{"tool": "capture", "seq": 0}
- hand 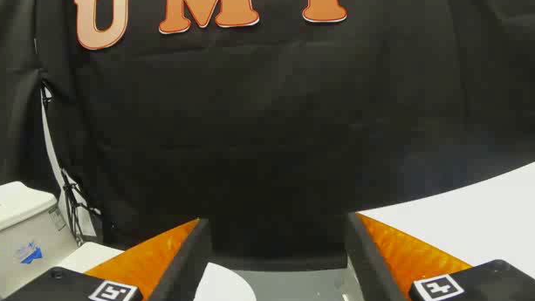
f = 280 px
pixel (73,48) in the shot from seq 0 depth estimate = 42.9 inches
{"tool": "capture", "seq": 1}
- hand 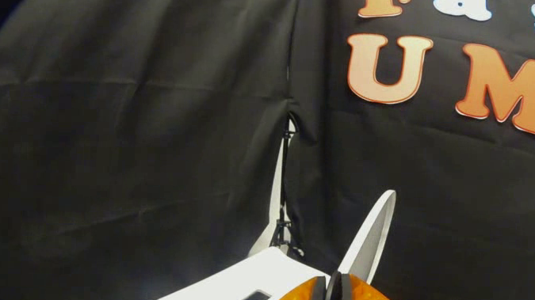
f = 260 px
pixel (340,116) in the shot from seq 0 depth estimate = 40.1 inches
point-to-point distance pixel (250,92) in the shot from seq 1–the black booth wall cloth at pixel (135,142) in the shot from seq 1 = 23.2 inches
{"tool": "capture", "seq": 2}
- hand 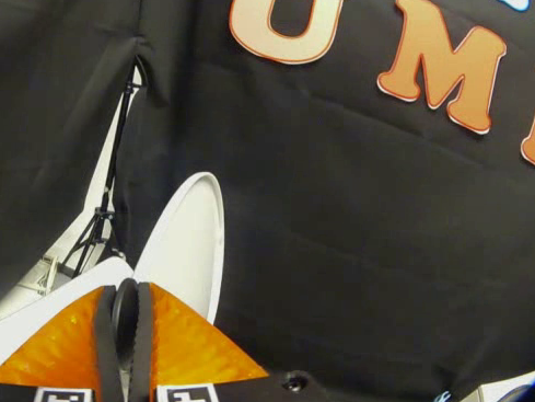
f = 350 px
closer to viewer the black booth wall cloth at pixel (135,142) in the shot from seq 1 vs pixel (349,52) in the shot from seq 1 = the black booth wall cloth at pixel (135,142) in the shot from seq 1
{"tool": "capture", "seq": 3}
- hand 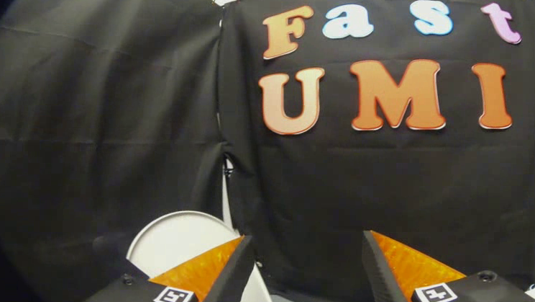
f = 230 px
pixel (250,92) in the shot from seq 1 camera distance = 45.4 inches
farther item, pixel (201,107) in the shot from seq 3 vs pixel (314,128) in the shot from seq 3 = pixel (201,107) in the shot from seq 3
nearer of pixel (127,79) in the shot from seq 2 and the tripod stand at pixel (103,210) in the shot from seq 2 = pixel (127,79) in the shot from seq 2
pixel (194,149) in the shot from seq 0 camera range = 44.4 inches
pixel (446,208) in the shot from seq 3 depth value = 27.8 inches
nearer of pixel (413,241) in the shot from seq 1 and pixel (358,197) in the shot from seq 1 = pixel (413,241) in the shot from seq 1
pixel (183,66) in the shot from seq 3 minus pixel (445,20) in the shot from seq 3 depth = 22.6 inches
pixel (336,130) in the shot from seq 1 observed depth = 47.0 inches
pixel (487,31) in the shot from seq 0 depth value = 32.5 inches
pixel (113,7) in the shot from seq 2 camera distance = 33.9 inches
